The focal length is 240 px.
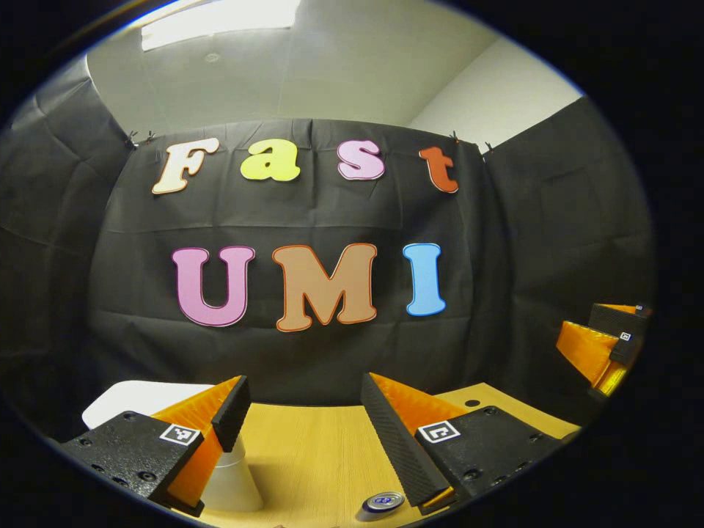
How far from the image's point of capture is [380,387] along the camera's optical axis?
0.120 meters

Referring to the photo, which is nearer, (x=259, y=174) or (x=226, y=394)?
(x=226, y=394)

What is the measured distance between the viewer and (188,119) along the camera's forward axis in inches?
52.59

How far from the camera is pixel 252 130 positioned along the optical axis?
77.2 centimetres

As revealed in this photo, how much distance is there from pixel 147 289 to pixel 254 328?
43.1cm

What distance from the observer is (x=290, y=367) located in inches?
26.21

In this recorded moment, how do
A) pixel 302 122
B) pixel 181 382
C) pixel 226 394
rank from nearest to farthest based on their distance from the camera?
pixel 226 394, pixel 181 382, pixel 302 122

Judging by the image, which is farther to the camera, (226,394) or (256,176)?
(256,176)

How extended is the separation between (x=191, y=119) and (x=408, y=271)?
2326mm

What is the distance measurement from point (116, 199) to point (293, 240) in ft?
2.685

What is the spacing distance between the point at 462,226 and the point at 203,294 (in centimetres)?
94.6

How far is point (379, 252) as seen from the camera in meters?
0.763

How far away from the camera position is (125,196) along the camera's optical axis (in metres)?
0.566

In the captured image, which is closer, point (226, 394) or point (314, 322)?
point (226, 394)

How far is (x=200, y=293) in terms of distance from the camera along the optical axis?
0.623 m

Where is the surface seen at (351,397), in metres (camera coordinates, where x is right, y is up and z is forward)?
(0.023, -0.530, 0.698)

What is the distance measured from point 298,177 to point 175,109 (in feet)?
6.037

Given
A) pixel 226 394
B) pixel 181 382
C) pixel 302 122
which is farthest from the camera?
pixel 302 122

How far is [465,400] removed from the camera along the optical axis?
1.871 feet

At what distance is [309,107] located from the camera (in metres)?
1.656

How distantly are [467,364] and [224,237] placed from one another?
1022 mm

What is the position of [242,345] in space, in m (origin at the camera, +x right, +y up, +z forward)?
(-0.339, -0.301, 0.636)

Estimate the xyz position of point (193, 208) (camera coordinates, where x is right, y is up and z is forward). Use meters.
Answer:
(-0.543, 0.228, 0.653)
